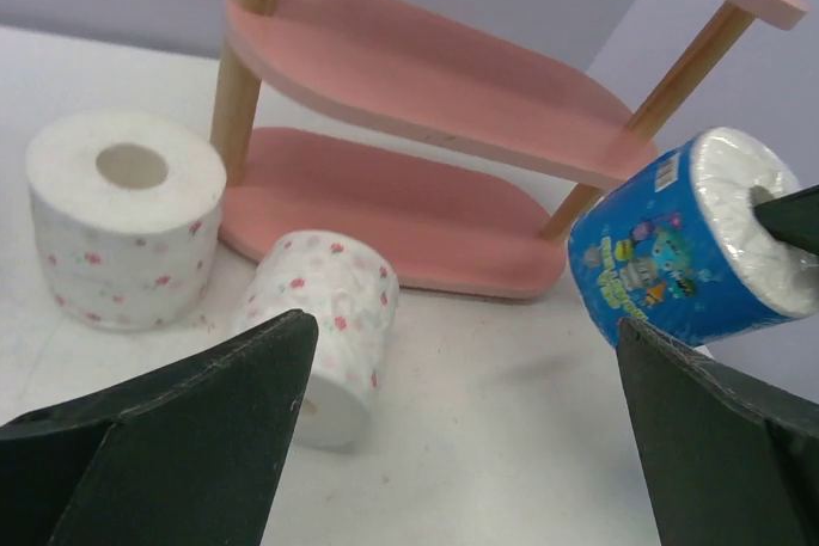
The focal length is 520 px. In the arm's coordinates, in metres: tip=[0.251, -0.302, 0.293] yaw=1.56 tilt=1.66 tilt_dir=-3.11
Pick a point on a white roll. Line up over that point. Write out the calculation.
White roll: pixel (324, 276)
Spot straight below the gripper: below the image
Error right in the image ~ -0.030 m
Error up in the image ~ 0.146 m
Image right, in the arm's axes = (cos(yaw), sin(yaw)) = (cos(1.56), sin(1.56)) = (0.011, 1.000)
Image up, in the arm's axes = (-sin(yaw), cos(yaw)) = (-1.000, 0.011)
Move = error right * image right + error up * image up = -0.030 * (0.011, 1.000) + 0.146 * (-1.000, 0.011) = (-0.146, -0.028) m
Target = tip + move = (0.251, -0.302) + (-0.146, -0.028) = (0.105, -0.330) m
Distance to move = sqrt((-0.146)**2 + (-0.028)**2) = 0.149 m
Already lined up (within 0.02 m)? 0.149 >= 0.02, so no
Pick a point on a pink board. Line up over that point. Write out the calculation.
Pink board: pixel (451, 222)
Spot straight below the gripper: below the image
Error right in the image ~ 0.085 m
Error up in the image ~ 0.335 m
Image right, in the arm's axes = (cos(yaw), sin(yaw)) = (cos(1.56), sin(1.56)) = (0.011, 1.000)
Image up, in the arm's axes = (-sin(yaw), cos(yaw)) = (-1.000, 0.011)
Move = error right * image right + error up * image up = 0.085 * (0.011, 1.000) + 0.335 * (-1.000, 0.011) = (-0.334, 0.089) m
Target = tip + move = (0.251, -0.302) + (-0.334, 0.089) = (-0.083, -0.213) m
Distance to move = sqrt((-0.334)**2 + 0.089**2) = 0.346 m
Already lined up (within 0.02 m)? 0.346 >= 0.02, so no
